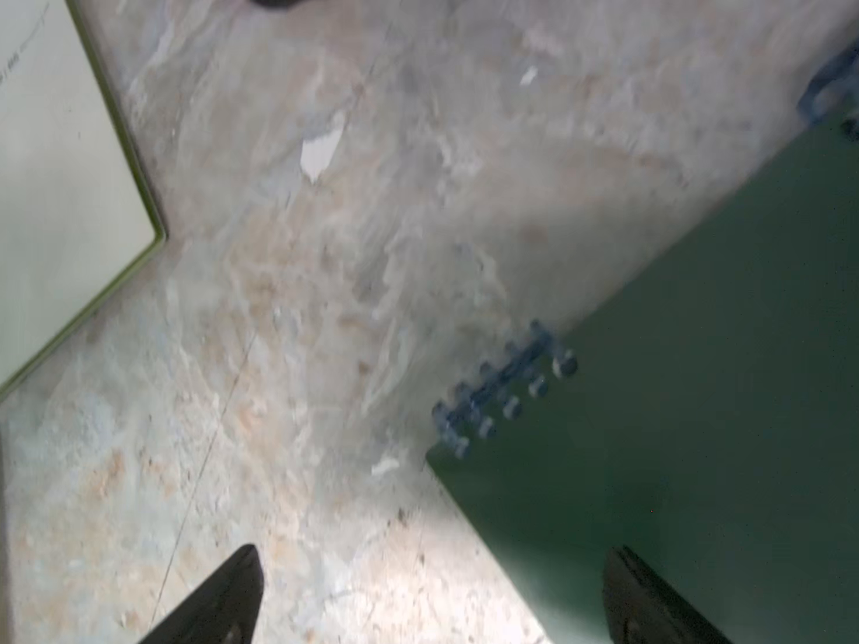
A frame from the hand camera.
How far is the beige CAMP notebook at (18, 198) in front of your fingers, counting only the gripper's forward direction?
The remaining forward travel before the fingers are even with the beige CAMP notebook at (18, 198) is 16.0 centimeters.
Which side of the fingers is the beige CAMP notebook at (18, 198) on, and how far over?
Relative to the jaws, the side-to-side position of the beige CAMP notebook at (18, 198) is 22.4 centimeters to the left.
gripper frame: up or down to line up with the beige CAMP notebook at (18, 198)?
In the gripper's own frame, pointing straight at the beige CAMP notebook at (18, 198) requires the gripper to move up.
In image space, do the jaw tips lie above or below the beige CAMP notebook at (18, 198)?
In the 2D image, the jaw tips are below the beige CAMP notebook at (18, 198).
